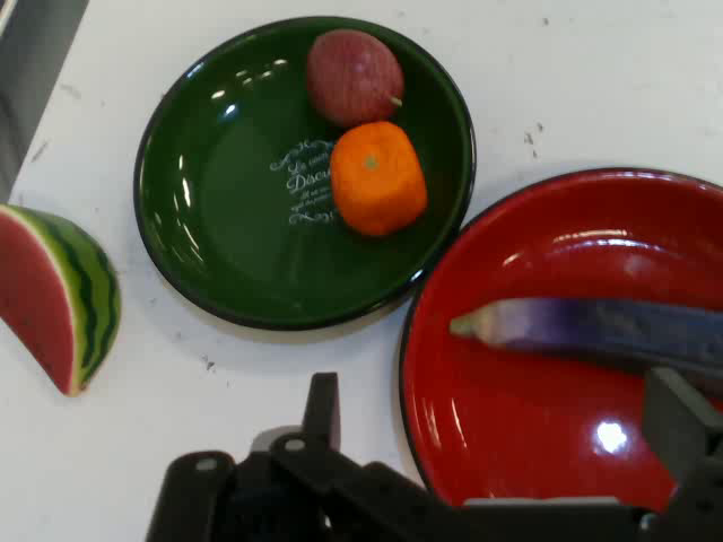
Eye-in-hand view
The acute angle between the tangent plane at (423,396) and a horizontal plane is 66°.
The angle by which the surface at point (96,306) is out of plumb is 13°.
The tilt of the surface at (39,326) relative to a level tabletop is 37°.
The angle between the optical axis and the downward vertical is 22°.
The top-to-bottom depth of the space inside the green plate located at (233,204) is 3.0 centimeters.
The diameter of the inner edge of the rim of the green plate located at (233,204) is 21.2 centimeters.
